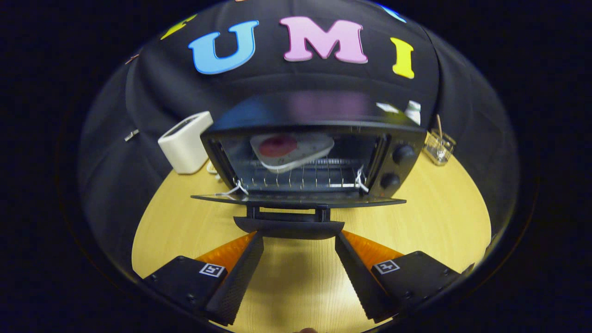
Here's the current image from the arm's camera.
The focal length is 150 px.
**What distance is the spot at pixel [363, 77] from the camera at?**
516 mm.

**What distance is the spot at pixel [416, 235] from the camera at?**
201 mm.

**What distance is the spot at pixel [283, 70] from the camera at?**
489 mm.

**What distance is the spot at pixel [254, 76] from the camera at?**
494 mm.

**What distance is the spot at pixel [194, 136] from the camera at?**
375 mm.

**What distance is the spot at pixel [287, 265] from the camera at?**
194 mm.

